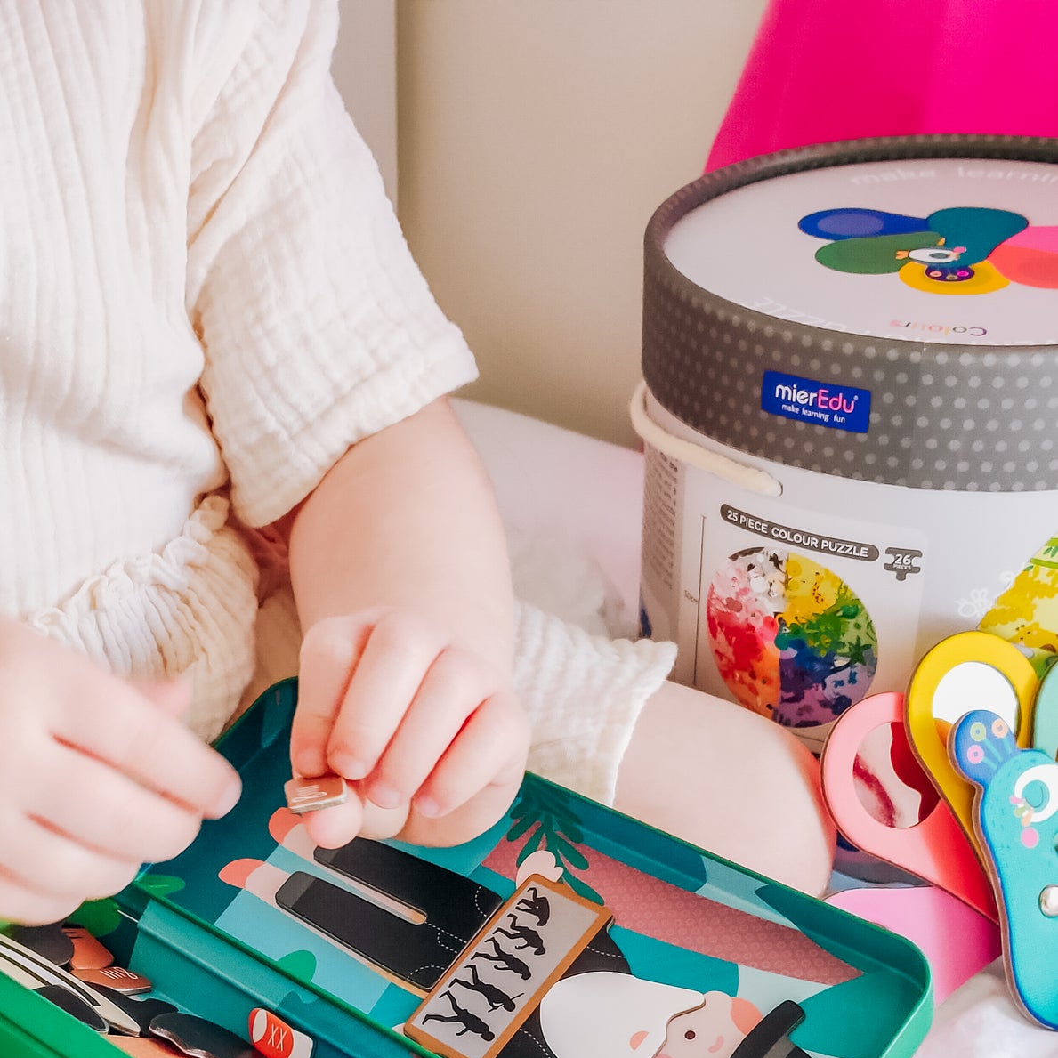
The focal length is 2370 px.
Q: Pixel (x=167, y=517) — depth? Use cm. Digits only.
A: 57.7
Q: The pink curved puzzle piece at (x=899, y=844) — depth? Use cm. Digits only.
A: 56.4
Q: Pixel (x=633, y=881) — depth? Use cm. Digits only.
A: 51.2
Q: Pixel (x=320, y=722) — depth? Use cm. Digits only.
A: 47.5
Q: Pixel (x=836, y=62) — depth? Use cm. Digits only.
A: 65.7
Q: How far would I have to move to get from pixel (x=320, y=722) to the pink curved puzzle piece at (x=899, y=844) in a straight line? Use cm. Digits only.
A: 16.3
